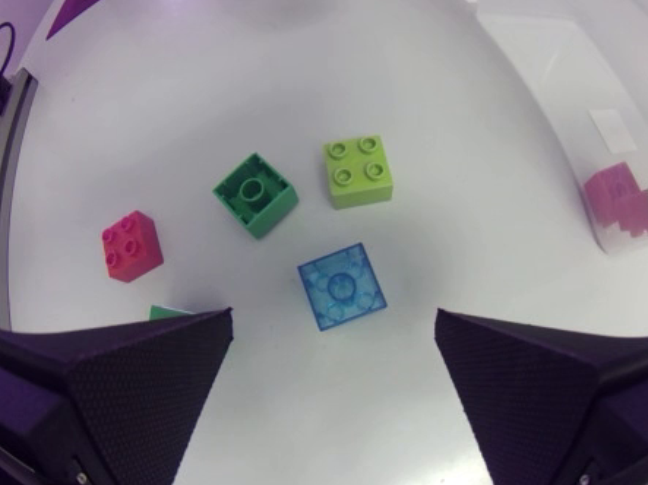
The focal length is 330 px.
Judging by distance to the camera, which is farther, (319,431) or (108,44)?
(108,44)

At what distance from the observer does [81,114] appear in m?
0.244

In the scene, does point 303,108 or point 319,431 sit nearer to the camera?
point 319,431

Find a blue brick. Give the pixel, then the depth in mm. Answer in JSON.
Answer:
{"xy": [340, 285], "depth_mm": 148}

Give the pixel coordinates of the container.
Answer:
(644,75)

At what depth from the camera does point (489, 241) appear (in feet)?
0.545

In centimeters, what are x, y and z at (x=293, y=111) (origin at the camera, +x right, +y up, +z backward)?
(-2.1, 8.5, -20.5)

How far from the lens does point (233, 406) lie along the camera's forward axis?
158mm

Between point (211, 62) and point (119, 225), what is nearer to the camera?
point (119, 225)

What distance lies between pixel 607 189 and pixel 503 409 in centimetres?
15.5

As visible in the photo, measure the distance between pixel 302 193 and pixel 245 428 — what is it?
0.441ft

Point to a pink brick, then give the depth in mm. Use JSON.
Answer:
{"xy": [609, 209], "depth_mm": 138}

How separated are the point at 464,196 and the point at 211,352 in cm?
15.2

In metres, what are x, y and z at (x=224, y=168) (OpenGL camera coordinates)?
(-0.062, 0.046, -0.198)

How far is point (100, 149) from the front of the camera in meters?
0.223

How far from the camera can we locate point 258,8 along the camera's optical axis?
25.0cm

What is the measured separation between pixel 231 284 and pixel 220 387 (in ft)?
0.190

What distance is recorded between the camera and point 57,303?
0.189 meters

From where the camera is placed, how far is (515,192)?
0.172 m

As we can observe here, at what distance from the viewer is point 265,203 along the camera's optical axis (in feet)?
0.572
